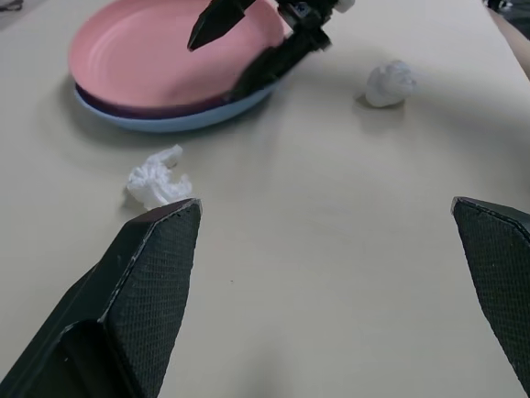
Input: check: width of the white tissue wad at (390, 83) < 0.02 metres?
Output: No
Input: What is the direct line distance between the white tissue wad at (390, 83) and the light blue plate at (211, 117)? Report lengths in m. Round it.
Output: 0.14
Input: Which sits closer to the camera, the salmon pink plate at (131, 60) or the light blue plate at (211, 117), in this frame?
Output: light blue plate
